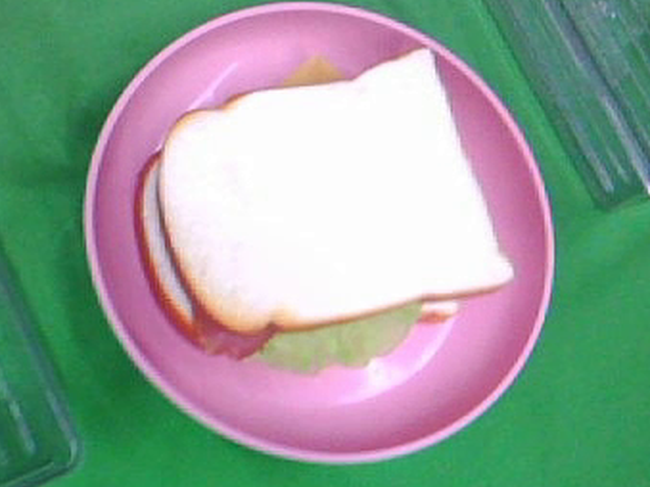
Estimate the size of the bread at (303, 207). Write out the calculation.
Actual size ≈ 13.0 cm
Opposite edges: (167, 242), (468, 166)
Size in pixels = sqrt((468 - 167)^2 + (242 - 166)^2) = 310 px
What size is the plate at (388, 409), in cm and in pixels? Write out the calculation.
Actual size ≈ 20.8 cm
Opposite edges: (87, 231), (551, 231)
Size in pixels = 551 - 87 = 464 px
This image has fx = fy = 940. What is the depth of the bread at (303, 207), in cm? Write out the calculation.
Depth = focal length * actual size / size in pixels = 940 * 13.0 / 310 = 39.4 cm
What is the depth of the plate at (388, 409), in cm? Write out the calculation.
Depth = focal length * actual size / size in pixels = 940 * 20.8 / 464 = 42.1 cm
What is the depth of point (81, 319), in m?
0.41
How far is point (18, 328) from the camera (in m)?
0.41
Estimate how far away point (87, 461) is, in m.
0.40
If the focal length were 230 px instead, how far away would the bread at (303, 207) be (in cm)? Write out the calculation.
Depth = focal length * actual size / size in pixels = 230 * 13.0 / 310 = 9.6 cm
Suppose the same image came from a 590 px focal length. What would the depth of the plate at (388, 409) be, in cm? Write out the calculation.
Depth = focal length * actual size / size in pixels = 590 * 20.8 / 464 = 26.4 cm
